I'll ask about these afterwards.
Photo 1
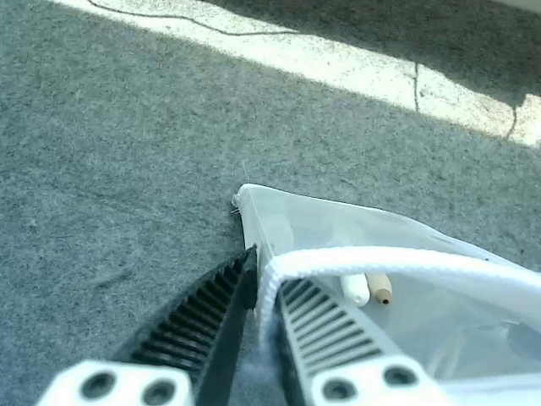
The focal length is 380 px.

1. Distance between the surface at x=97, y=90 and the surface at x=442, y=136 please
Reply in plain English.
I get 30.6 cm.
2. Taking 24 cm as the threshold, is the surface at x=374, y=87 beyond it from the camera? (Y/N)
Y
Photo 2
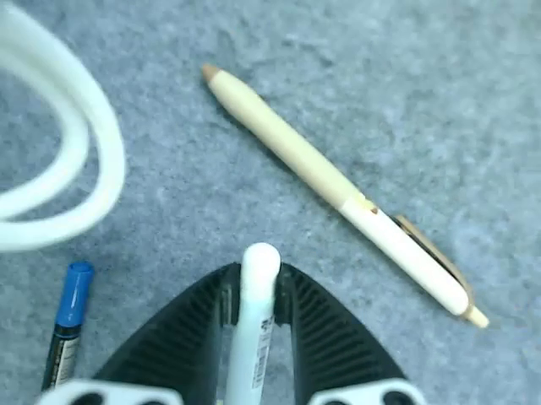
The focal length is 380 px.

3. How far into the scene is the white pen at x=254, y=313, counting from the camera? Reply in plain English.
I'd estimate 12.4 cm.
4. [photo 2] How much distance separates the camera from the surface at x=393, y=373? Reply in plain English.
About 8.2 cm from the camera.
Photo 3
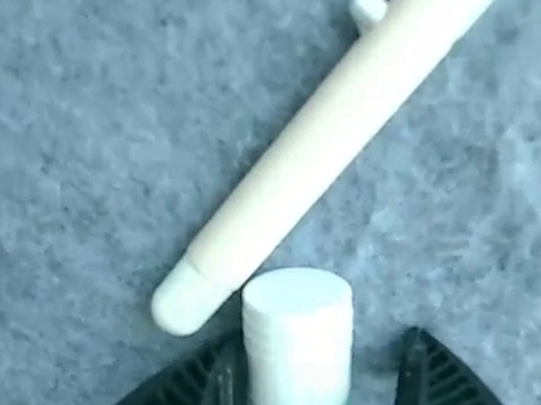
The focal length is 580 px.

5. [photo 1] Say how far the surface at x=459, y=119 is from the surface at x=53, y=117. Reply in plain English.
35.5 cm
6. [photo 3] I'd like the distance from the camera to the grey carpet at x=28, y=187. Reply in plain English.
Somewhere near 11.1 cm.
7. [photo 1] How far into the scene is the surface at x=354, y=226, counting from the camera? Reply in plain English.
Its depth is about 29.6 cm.
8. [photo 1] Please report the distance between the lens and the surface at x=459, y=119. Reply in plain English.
Somewhere near 35.2 cm.
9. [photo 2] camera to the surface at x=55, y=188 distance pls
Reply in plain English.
That's 14.7 cm.
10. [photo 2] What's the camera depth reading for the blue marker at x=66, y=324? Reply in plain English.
Looks like 15.2 cm.
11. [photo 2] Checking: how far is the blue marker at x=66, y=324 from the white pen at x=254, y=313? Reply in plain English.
I'd say 8.3 cm.
